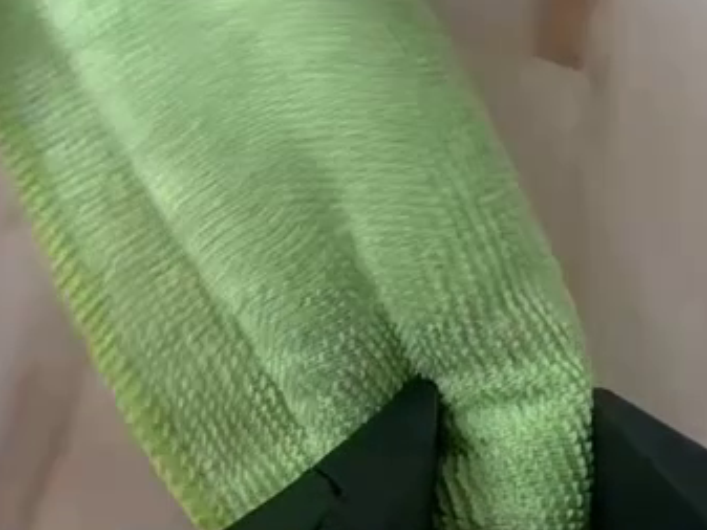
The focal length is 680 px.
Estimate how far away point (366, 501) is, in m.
0.068
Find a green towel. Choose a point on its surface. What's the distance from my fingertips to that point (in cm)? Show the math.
Where the fingertips would meet: pixel (519, 422), depth ~ 11.0 cm
Green towel: pixel (238, 130), depth ~ 10.2 cm
Forward = object depth - fingertip depth = 10.2 - 11.0 = -0.8 cm
Right of the fingertips ~ -4.3 cm
Down from the fingertips ~ -4.5 cm
Total distance = sqrt(forward**2 + right**2 + down**2) = sqrt((-0.8)**2 + (-4.3)**2 + (-4.5)**2) = 6.3 cm
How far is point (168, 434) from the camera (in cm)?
9.3
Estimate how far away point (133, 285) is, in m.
0.096
